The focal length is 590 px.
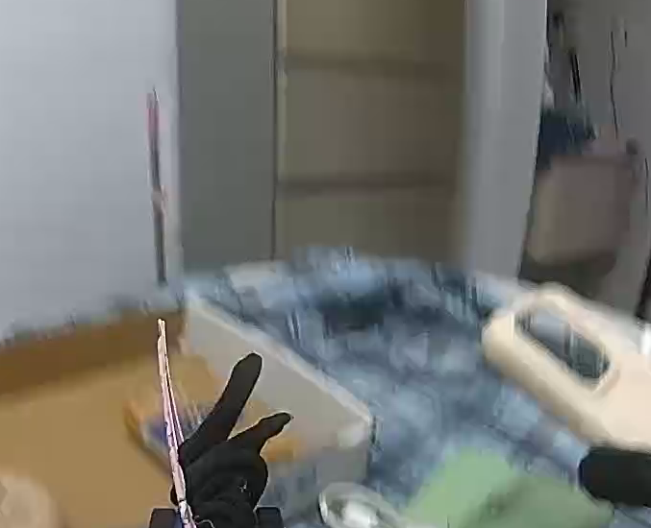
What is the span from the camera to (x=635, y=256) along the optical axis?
7.978 feet

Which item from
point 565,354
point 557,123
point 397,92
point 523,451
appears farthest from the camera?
point 557,123

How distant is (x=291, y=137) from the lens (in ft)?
3.69

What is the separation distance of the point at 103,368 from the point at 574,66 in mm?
2715

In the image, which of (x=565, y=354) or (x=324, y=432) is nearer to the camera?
(x=565, y=354)

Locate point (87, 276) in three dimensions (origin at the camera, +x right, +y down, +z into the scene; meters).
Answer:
(-0.605, 0.022, 1.426)

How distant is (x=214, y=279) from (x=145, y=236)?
3.314 feet

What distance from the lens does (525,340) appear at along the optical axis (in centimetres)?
18.9

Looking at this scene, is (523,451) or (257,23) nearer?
(523,451)

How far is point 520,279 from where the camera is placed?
1.93 metres

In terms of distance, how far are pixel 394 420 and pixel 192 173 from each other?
1.20m

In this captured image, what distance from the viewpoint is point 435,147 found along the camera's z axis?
4.493ft

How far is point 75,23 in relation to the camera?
124.0cm

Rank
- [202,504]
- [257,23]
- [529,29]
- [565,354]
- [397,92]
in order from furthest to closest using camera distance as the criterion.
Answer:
[529,29] > [397,92] > [257,23] > [565,354] > [202,504]

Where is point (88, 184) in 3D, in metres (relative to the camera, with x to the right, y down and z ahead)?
(-0.571, -0.211, 1.370)

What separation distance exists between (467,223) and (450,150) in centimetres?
32.7

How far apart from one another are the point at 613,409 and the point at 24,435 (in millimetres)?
297

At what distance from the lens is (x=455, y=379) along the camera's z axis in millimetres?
406

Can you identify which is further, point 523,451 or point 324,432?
point 523,451

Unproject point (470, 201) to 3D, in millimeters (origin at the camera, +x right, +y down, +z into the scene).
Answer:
(422, -190, 1677)

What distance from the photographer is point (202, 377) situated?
0.38m

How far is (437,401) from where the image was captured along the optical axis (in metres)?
0.38

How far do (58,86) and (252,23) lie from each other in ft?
1.64
